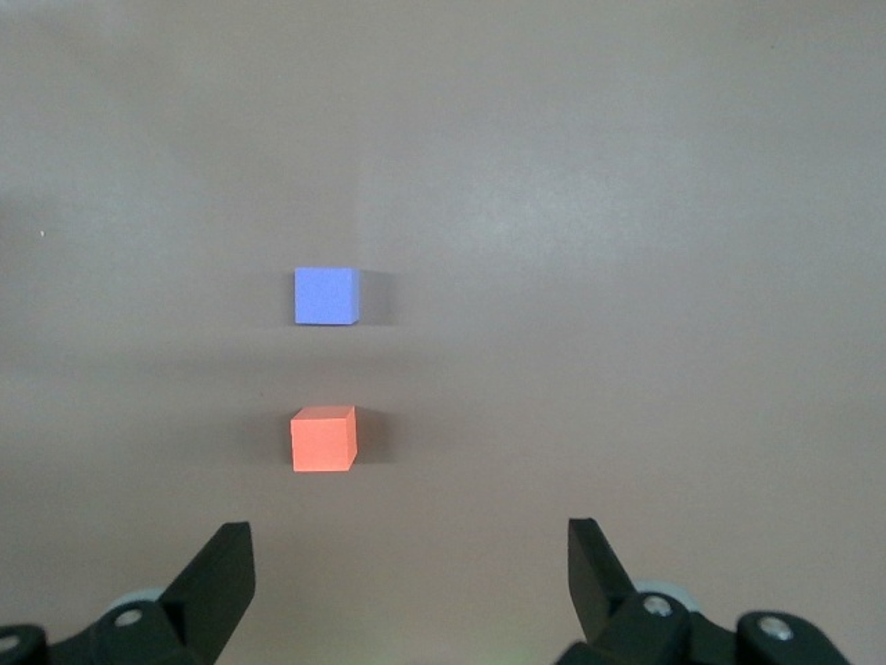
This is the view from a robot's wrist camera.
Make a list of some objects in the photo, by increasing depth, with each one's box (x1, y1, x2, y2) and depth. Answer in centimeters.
- blue cube: [295, 267, 360, 326]; 56.8 cm
- orange cube: [291, 406, 357, 472]; 59.0 cm

